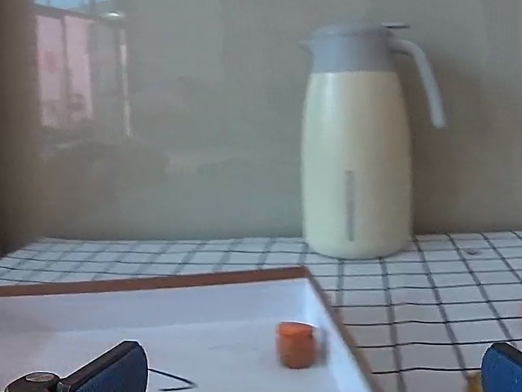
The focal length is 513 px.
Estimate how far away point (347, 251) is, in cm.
59.5
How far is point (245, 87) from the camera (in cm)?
68.6
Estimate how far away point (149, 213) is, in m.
0.737
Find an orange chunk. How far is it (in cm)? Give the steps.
Position in the image: (296, 343)
Edges: (298, 322), (298, 369)
Size in pixels = 369 - 322 = 47 px
Real size ≈ 3.5 cm
Distance from the camera = focal length * real size / size in pixels = 513 * 3.5 / 47 = 38.2 cm
